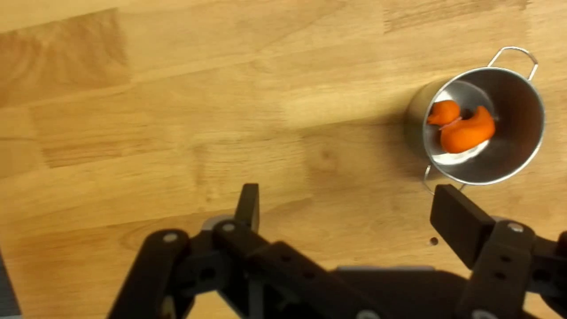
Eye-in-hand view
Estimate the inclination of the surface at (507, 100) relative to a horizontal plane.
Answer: 89 deg.
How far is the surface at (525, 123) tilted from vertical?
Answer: 3 deg.
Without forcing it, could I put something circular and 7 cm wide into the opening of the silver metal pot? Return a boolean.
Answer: True
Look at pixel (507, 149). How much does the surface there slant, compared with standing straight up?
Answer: 4 deg.
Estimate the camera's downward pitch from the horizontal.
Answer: 78 deg.
